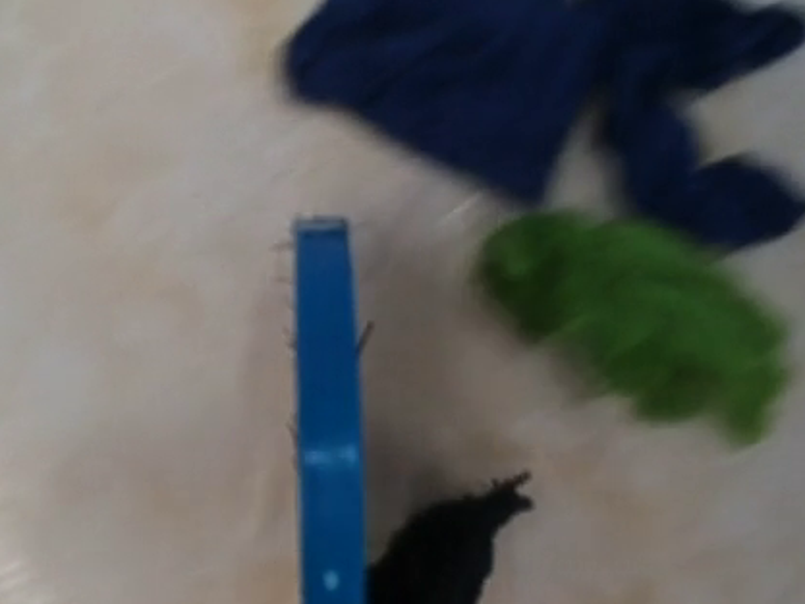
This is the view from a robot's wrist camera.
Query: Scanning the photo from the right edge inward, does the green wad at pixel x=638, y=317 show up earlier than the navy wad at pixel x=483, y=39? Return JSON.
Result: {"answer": "yes"}
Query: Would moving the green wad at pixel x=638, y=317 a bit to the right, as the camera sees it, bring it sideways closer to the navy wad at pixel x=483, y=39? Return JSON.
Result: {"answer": "no"}
